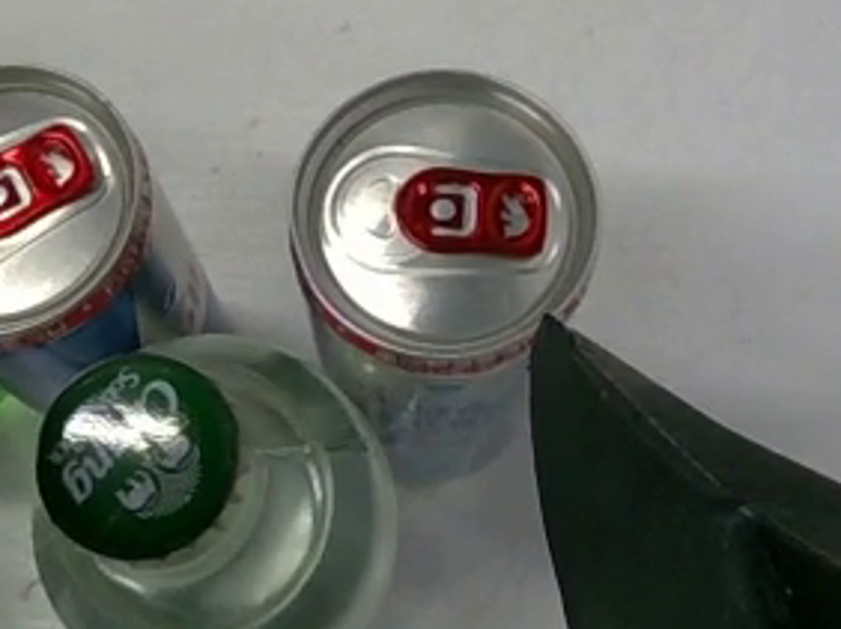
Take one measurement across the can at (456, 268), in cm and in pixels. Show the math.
True size: about 4.9 cm
Endpoints: (312, 308), (597, 231)
Size in pixels = sqrt((597 - 312)^2 + (308 - 231)^2) = 295 px
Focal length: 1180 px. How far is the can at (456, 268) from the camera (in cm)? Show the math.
Distance from the camera = focal length * true size / size in pixels = 1180 * 4.9 / 295 = 19.6 cm
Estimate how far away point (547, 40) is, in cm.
35.2
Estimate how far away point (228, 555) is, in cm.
15.8
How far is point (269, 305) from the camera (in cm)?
33.2
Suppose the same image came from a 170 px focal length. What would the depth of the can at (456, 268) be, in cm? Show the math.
Distance from the camera = focal length * true size / size in pixels = 170 * 4.9 / 295 = 2.8 cm
